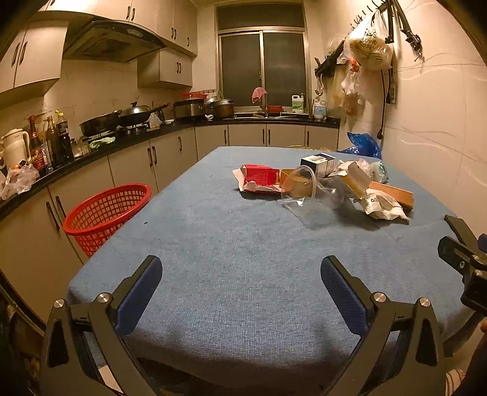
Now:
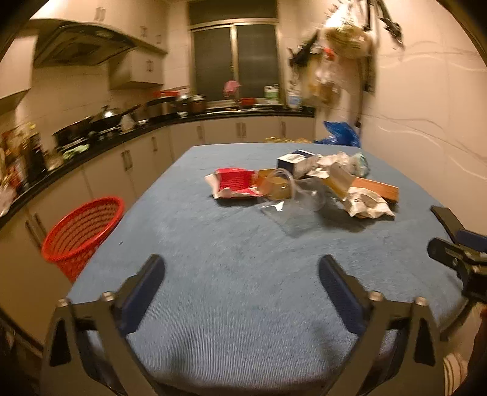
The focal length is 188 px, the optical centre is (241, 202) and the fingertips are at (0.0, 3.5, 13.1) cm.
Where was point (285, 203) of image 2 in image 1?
[306, 199]
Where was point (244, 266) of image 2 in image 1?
[264, 250]
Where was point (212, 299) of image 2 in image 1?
[231, 276]
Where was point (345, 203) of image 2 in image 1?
[362, 202]
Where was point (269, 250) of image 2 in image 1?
[289, 238]
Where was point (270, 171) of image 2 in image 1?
[294, 169]
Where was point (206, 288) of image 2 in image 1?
[226, 266]
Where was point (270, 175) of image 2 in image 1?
[294, 171]
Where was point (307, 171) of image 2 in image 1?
[328, 173]
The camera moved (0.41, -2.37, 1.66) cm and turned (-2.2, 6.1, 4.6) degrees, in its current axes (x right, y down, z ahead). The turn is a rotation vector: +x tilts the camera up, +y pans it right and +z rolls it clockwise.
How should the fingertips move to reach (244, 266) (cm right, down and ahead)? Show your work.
Match in image 1: (264, 250)
Lens distortion: too large to triangulate
Depth: about 18.9 cm
Right of the camera: about 0.3 cm
Down from the camera: about 6.7 cm
Offset = (right, down, depth) - fingertips = (0.3, 6.7, 18.9) - (0.0, 3.5, 13.1) = (0.3, 3.2, 5.8) cm
Between the fingers? no
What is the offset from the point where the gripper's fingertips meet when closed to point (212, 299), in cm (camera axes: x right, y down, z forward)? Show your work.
Match in image 1: (231, 276)
Lens distortion: too large to triangulate
Depth: about 15.4 cm
Right of the camera: about -2.7 cm
Down from the camera: about 8.9 cm
Offset = (right, down, depth) - fingertips = (-2.7, 8.9, 15.4) - (0.0, 3.5, 13.1) = (-2.7, 5.4, 2.3) cm
Between the fingers? no
